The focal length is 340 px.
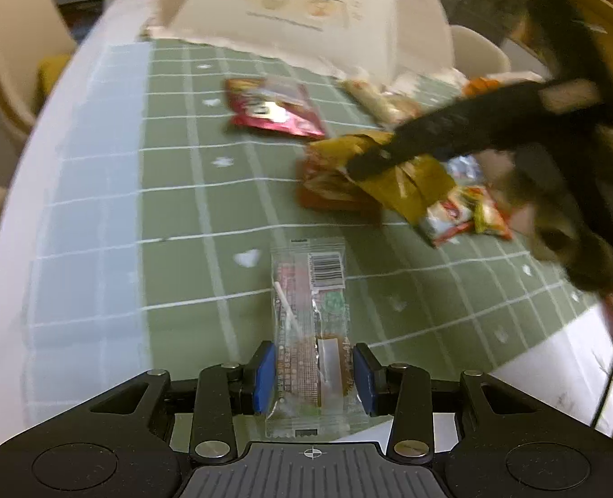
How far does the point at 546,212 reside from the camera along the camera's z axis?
16.0 cm

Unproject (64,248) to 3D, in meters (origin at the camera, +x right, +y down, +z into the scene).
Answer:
(-0.162, -0.003, 0.184)

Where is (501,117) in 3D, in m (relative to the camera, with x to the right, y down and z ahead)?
(0.091, -0.063, 0.131)

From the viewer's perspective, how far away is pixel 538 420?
5.8 cm

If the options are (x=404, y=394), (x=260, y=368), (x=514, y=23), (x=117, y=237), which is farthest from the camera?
(x=514, y=23)

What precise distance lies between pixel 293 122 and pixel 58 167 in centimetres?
22.1

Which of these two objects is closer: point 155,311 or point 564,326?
point 155,311

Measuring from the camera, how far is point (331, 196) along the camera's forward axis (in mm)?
263

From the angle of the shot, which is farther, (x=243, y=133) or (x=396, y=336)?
(x=243, y=133)

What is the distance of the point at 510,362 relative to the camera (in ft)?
0.766

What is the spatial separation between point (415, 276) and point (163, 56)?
1.355 ft

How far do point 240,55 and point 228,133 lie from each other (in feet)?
0.676

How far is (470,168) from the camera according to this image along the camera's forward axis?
1.259ft

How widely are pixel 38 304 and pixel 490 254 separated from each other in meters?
0.384

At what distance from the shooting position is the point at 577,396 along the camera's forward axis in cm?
23.3

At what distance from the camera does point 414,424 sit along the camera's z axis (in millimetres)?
66

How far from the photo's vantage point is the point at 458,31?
3.392 feet

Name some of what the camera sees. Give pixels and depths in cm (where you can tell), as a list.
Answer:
- barcode (326, 264): 16.8 cm
- clear packet (310, 328)
